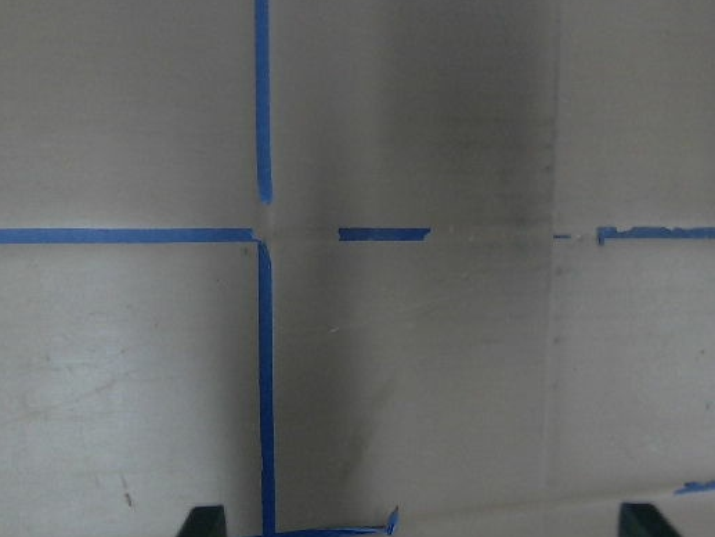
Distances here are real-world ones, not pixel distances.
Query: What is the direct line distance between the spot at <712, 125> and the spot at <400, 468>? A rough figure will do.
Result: About 403 millimeters.
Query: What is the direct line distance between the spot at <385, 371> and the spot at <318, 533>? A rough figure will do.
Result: About 140 millimeters.
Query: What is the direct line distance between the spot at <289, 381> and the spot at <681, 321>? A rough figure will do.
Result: About 354 millimeters.
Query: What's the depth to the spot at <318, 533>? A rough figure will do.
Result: About 510 millimeters.
